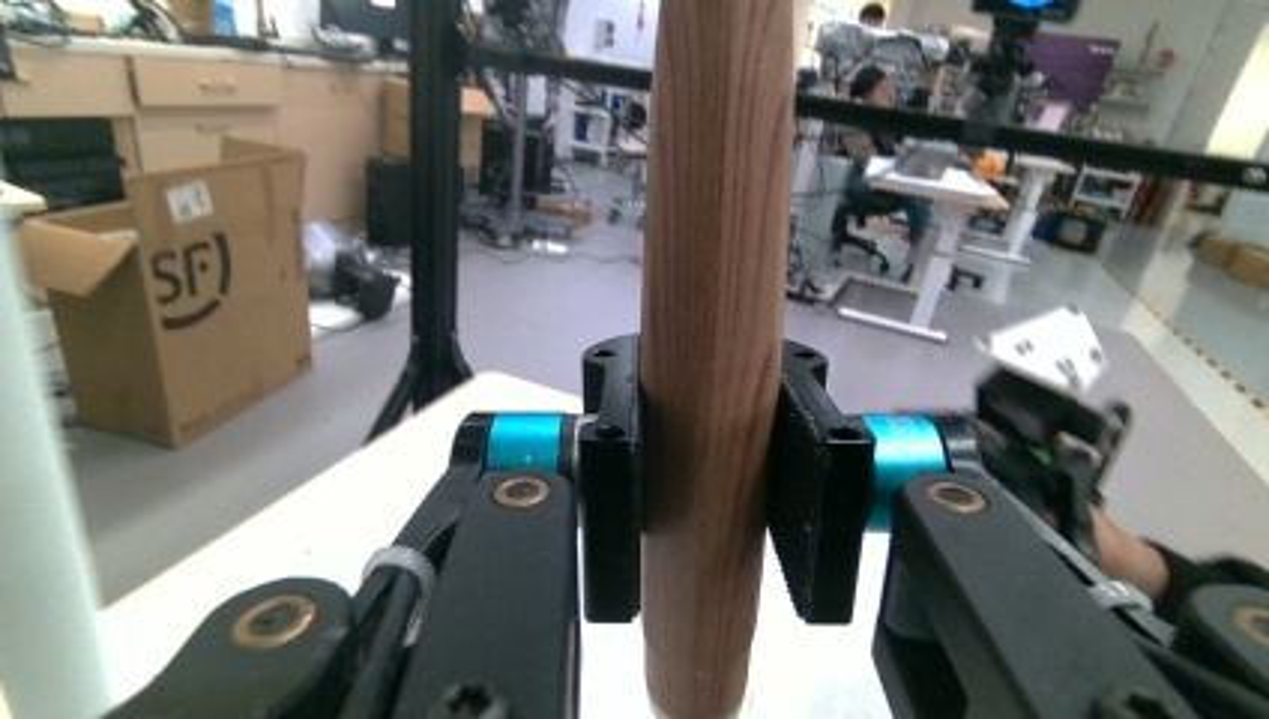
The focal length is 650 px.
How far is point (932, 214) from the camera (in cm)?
338.0
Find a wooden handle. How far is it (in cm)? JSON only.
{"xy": [716, 241], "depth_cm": 8.0}
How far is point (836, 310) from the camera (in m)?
3.13
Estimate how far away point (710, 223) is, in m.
0.08
